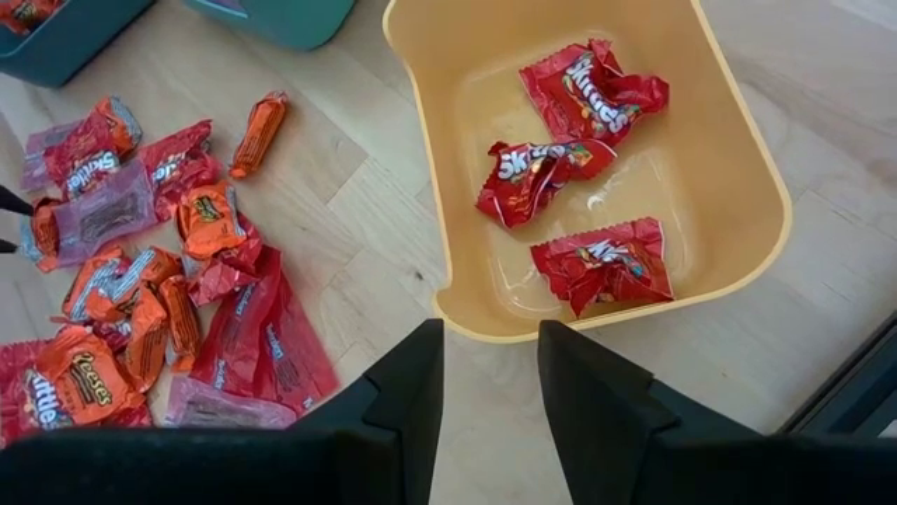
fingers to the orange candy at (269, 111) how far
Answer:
~30.3 cm
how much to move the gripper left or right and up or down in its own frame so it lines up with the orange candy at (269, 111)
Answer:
left by 14.9 cm, up by 3.9 cm
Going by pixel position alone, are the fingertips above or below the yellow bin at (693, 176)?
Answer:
below
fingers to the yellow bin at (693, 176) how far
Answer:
~18.1 cm
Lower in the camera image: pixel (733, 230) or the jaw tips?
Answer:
the jaw tips
